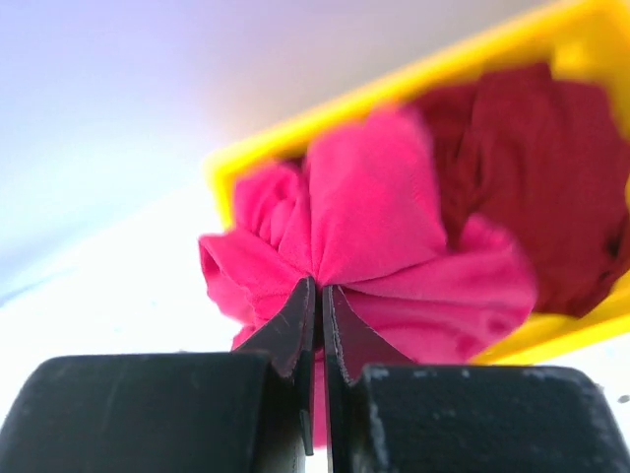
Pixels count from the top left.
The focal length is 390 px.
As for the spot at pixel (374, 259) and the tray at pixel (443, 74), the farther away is the tray at pixel (443, 74).
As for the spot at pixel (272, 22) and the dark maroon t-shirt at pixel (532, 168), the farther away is the dark maroon t-shirt at pixel (532, 168).
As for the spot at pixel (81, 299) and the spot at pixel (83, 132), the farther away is the spot at pixel (81, 299).
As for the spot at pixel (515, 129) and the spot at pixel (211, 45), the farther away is the spot at pixel (515, 129).
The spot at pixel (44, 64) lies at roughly 222mm from the camera.
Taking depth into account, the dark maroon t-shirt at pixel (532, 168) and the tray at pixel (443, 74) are 106mm apart.
